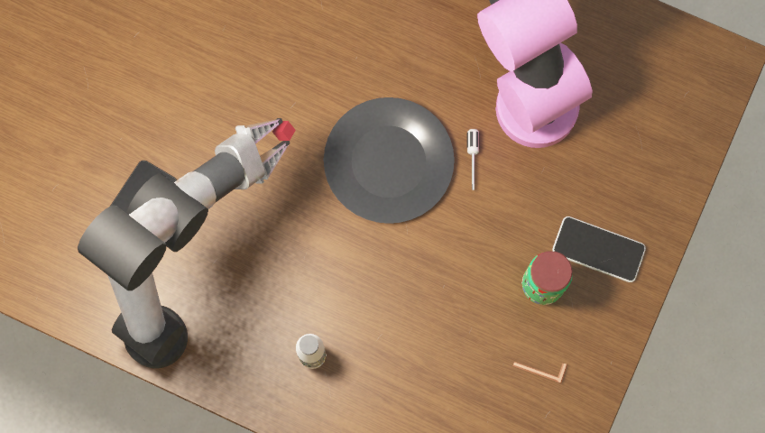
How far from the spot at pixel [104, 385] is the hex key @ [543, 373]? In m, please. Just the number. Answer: 1.25
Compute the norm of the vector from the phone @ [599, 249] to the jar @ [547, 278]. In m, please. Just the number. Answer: 0.17
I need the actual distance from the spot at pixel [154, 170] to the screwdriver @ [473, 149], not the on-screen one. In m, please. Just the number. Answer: 0.55
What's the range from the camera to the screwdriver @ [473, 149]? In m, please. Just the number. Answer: 2.35
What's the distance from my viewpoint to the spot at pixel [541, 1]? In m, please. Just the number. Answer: 2.12
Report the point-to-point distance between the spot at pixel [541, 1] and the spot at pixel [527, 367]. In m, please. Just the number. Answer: 0.60
